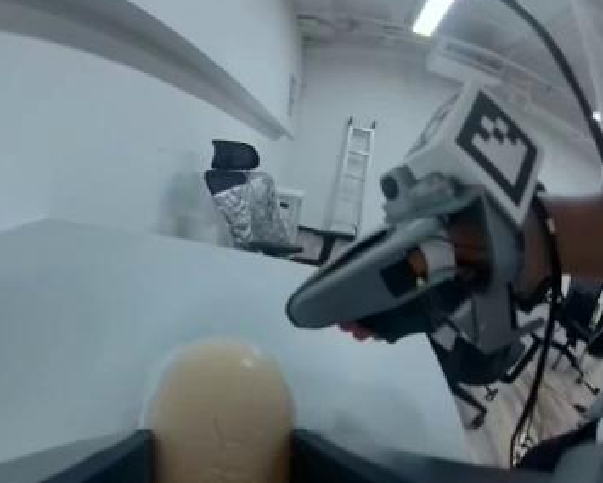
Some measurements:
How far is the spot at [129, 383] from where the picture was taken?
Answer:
About 0.145m
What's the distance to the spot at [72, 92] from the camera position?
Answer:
About 0.577m
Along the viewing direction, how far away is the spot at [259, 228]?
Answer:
About 1.318m
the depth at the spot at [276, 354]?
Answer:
About 0.231m
